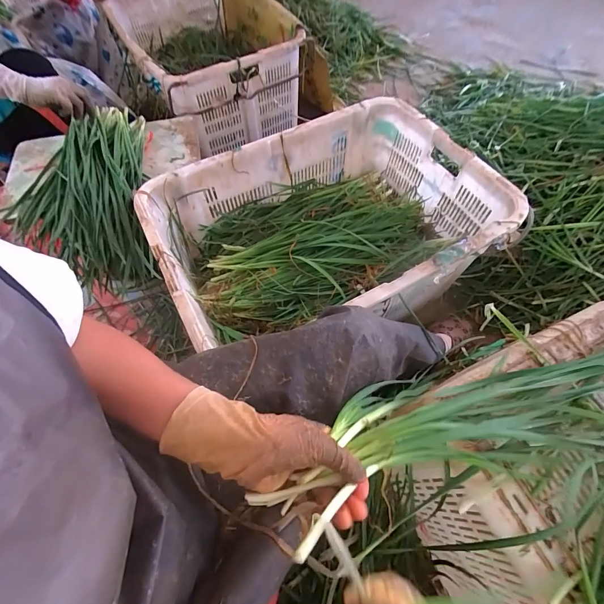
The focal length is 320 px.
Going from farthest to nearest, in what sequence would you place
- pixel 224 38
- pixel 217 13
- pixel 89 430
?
pixel 224 38
pixel 217 13
pixel 89 430

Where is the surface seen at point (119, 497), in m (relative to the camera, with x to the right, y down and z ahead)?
(-0.133, 0.143, 0.232)

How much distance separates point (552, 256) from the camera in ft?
2.73

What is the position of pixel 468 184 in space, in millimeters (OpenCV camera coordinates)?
(369, -259, 706)

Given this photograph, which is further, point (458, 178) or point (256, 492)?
point (458, 178)

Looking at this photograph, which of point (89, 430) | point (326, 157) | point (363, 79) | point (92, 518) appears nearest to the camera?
point (92, 518)

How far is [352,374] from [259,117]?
1.03 meters

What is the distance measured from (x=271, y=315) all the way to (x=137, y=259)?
0.31 metres

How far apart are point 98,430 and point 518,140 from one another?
1.22 m

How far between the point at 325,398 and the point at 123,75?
4.841 feet

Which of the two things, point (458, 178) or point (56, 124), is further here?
point (56, 124)

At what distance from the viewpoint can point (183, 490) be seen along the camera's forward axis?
0.36 metres

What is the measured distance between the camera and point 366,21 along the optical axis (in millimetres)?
1656

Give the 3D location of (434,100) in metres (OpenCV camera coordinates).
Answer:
(0.630, -0.955, 1.512)

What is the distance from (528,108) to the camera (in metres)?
1.04

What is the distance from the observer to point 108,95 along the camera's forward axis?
2.954 ft

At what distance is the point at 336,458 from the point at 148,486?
0.17 metres

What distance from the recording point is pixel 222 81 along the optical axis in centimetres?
92.3

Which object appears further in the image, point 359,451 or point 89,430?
point 359,451

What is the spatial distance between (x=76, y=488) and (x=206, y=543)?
19.2cm

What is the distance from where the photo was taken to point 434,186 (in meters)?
0.80

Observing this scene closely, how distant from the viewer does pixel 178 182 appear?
67.3 cm

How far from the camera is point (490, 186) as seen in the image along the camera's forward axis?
2.171ft
